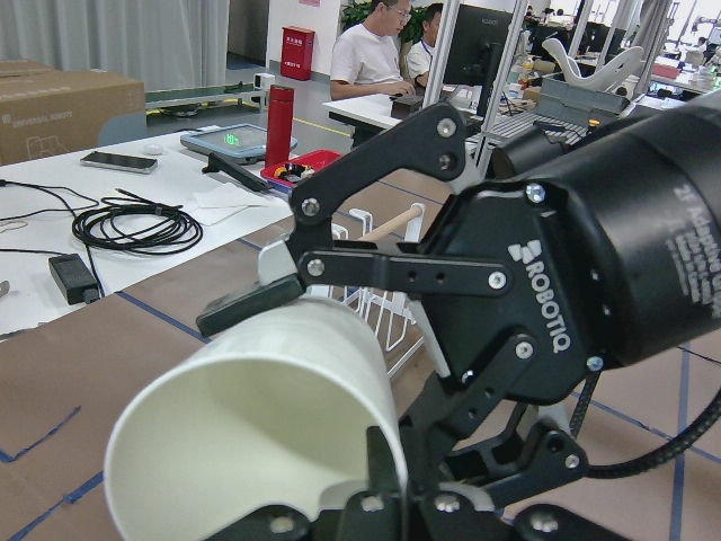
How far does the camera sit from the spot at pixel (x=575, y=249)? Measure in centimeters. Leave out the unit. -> 16.2
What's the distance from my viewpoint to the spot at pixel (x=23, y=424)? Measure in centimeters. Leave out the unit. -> 50.7
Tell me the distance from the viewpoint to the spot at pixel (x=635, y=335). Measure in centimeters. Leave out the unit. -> 15.4
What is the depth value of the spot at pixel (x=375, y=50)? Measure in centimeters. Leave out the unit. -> 263.6
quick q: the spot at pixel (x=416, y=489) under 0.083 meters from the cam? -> nope
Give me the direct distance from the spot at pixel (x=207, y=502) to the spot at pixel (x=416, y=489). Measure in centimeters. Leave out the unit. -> 7.4
